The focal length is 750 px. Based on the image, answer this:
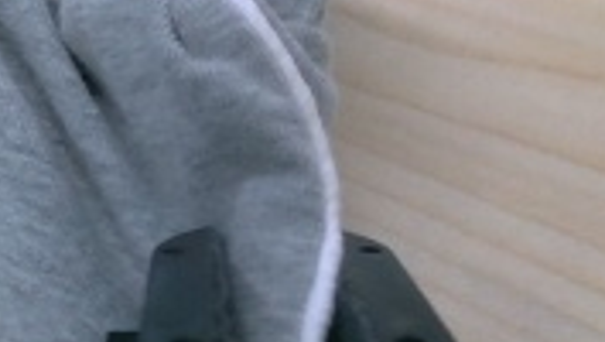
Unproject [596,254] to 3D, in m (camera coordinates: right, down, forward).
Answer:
(0.044, 0.013, 0.120)

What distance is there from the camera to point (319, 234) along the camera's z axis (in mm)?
90

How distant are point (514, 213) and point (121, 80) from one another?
0.215 ft

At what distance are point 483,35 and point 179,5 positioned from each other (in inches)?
2.36

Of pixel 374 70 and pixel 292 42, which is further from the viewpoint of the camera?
pixel 374 70

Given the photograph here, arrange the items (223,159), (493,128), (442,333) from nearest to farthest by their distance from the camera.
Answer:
1. (442,333)
2. (223,159)
3. (493,128)

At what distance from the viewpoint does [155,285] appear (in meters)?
0.08

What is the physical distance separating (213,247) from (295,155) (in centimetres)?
1.6

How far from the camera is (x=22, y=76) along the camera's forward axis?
113 millimetres

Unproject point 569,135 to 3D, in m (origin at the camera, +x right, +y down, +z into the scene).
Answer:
(0.044, -0.006, 0.132)

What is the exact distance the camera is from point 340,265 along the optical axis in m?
0.09

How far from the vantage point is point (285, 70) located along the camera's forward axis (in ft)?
0.33

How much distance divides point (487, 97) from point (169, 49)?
5.9 centimetres

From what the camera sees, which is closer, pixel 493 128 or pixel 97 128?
pixel 97 128

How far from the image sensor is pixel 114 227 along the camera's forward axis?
0.326 ft

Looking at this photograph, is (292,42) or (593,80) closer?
(292,42)

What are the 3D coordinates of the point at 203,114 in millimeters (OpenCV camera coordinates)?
(-14, -7, 101)

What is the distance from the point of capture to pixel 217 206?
98 mm

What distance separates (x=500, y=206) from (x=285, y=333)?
2.13 inches

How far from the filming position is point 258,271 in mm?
90

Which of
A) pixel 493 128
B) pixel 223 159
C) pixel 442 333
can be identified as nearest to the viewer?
pixel 442 333

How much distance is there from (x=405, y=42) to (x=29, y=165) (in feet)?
0.25

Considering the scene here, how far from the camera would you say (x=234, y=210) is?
9.7 centimetres
